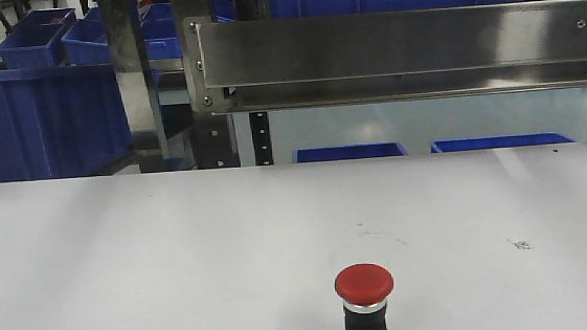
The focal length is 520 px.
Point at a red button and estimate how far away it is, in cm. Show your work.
Position in the image: (363, 283)
Edges: (335, 284), (392, 284)
Size in the image = 392 - 335 = 57 px
Actual size ≈ 3.6 cm
Depth = focal length · actual size / size in the image = 520 · 3.6 / 57 = 32.8 cm
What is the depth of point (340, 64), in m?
0.605
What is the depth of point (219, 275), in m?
0.460
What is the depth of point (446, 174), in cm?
60.4
